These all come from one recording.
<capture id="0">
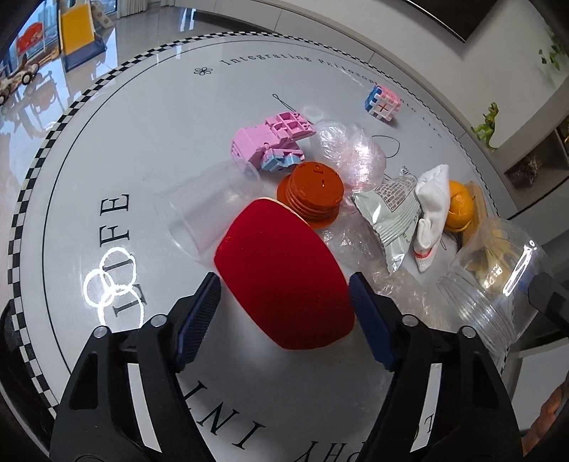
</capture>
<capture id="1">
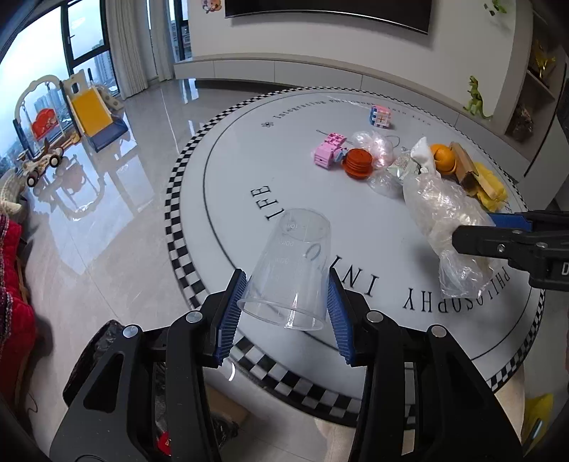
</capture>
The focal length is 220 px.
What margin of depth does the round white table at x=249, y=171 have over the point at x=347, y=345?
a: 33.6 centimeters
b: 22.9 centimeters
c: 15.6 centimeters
b
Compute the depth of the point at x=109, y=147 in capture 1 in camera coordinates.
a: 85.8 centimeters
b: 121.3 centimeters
b
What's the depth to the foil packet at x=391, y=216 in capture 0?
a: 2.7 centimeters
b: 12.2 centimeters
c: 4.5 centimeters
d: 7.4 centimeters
b
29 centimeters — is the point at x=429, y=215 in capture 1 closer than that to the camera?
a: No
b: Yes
b
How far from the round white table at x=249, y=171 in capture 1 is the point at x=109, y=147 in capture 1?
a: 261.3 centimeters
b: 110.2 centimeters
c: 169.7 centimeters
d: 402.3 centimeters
c
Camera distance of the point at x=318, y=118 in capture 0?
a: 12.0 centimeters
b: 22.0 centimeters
b
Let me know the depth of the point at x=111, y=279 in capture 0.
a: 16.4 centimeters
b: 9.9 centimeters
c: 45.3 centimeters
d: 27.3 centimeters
b
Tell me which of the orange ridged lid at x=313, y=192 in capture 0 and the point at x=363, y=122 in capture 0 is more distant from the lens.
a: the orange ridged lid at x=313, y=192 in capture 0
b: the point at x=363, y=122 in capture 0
b
